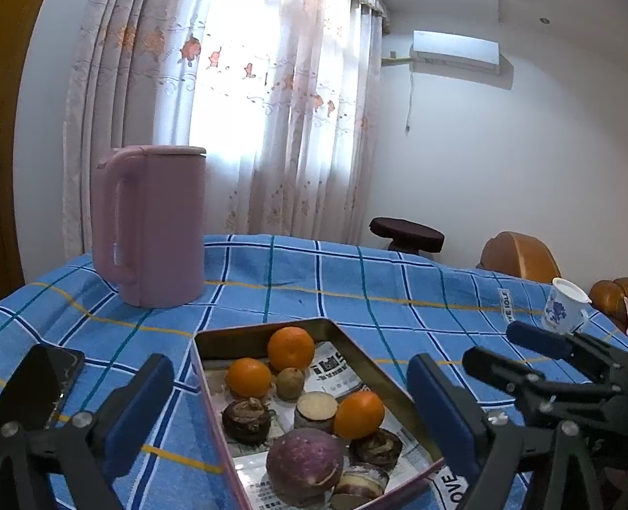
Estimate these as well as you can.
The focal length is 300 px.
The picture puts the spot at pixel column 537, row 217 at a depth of 2.04 metres.
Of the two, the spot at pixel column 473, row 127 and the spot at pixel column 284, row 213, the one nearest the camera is the spot at pixel column 284, row 213.
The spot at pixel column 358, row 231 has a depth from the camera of 2.67 metres.
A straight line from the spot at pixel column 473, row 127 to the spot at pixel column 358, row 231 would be 1.46 metres long.
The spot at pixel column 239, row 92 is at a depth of 1.16 metres.
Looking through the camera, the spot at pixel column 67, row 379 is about 0.18 metres away.
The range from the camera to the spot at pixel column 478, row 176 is 2.25 metres.
